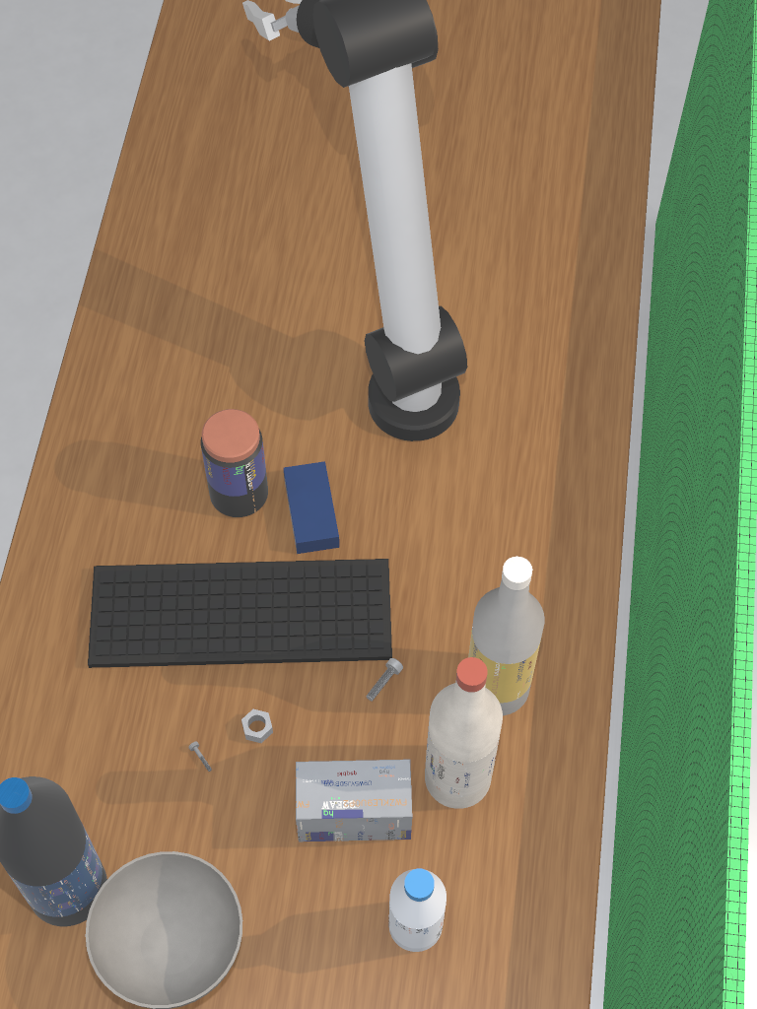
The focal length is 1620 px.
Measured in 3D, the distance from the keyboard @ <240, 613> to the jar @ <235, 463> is 0.6 feet.
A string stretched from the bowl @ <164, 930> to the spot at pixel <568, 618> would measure 2.0 feet.
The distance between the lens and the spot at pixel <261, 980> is 5.7 feet.
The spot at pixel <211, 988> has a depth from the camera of 5.4 feet.
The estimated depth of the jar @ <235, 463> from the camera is 6.2 feet.
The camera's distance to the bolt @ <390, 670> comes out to 6.2 feet.
